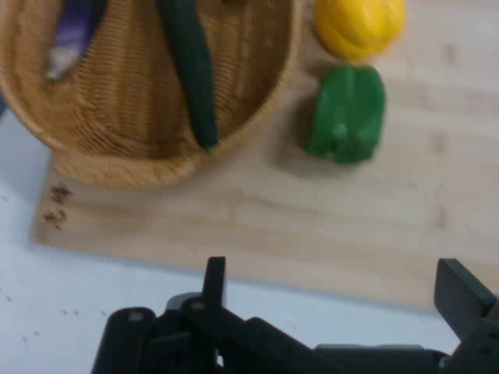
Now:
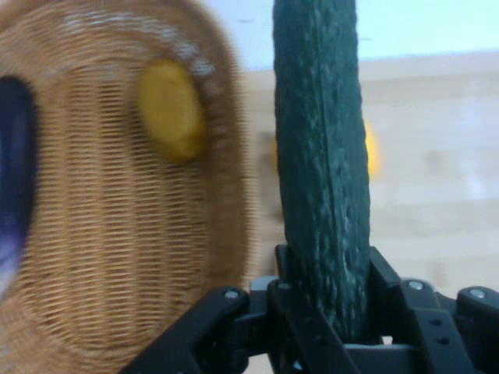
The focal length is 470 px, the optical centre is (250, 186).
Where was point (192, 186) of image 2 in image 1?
[241, 28]
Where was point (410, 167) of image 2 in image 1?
[431, 52]
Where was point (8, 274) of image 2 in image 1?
[73, 53]
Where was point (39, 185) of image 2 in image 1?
[111, 0]
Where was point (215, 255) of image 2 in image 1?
[249, 85]
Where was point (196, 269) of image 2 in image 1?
[230, 94]
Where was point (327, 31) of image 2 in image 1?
out of view
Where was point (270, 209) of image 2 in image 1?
[303, 63]
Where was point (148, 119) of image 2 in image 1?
out of view
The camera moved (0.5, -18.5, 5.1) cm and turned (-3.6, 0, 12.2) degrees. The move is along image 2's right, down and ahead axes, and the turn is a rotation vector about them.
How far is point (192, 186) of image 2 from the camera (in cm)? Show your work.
Match in image 1: (241, 28)
Lens distortion: small
With the camera's turn undone = (241, 28) rotated by (3.6, 0, -12.2) degrees = (204, 0)
Disparity in y = 0 - 186 = -186 px
Pixels from centre = 0 - 186 = -186 px
Depth = (focal length * move down - pixels from centre * move ahead) / disparity = (470 * (-18.5) - (-186) * 5.1) / (-186) = (-8695 - (-948.6)) / (-186) = -7746.4 / (-186) = 41.6 cm
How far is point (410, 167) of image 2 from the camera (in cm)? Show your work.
Match in image 1: (431, 52)
Lens distortion: small
With the camera's turn undone = (431, 52) rotated by (3.6, 0, -12.2) degrees = (399, -17)
Disparity in y = -17 - 167 = -184 px
Pixels from centre = -17 - 186 = -203 px
Depth = (focal length * move down - pixels from centre * move ahead) / disparity = (470 * (-18.5) - (-203) * 5.1) / (-184) = (-8695 - (-1035.3)) / (-184) = -7659.7 / (-184) = 41.6 cm
